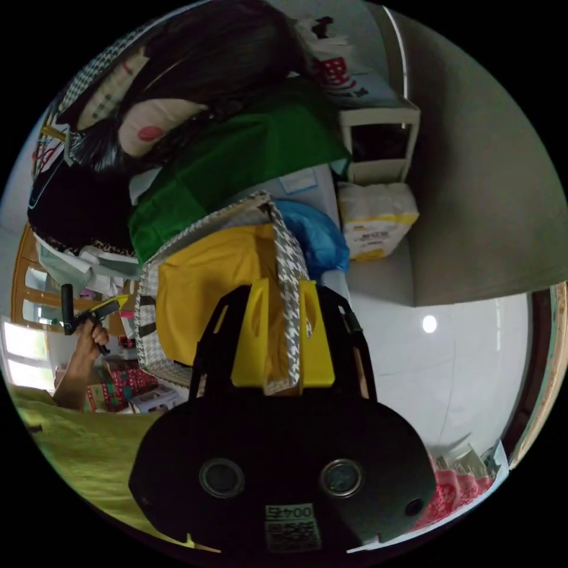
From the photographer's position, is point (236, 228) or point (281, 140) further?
point (236, 228)

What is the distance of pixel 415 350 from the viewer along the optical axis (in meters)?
0.926

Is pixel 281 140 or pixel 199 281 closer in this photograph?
pixel 281 140

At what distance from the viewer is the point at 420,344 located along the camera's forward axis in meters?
0.919

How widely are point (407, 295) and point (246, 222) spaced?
115.3cm

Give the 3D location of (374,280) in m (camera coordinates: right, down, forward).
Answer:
(0.615, -0.061, 1.056)

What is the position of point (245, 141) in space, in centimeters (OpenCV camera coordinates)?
(-8.1, -29.7, 25.0)

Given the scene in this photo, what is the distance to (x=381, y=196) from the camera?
57.2cm

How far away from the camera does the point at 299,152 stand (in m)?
0.256

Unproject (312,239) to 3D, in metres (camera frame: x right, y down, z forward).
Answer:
(0.079, -0.144, 0.469)

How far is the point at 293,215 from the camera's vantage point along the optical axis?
0.440m

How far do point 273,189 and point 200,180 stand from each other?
188 mm

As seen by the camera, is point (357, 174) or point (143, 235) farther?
point (357, 174)

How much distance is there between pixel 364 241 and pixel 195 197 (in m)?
0.782

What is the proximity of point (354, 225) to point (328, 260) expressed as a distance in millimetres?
273

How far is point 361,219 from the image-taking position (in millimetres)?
596

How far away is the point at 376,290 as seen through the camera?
3.429ft

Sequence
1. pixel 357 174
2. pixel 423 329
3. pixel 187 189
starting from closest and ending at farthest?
1. pixel 187 189
2. pixel 357 174
3. pixel 423 329

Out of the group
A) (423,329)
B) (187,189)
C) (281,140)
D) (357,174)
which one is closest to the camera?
(281,140)

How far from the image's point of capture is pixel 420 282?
2.798ft

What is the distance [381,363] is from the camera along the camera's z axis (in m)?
0.980

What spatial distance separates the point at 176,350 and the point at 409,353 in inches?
53.36

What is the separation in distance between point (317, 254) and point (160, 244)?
51.2 cm
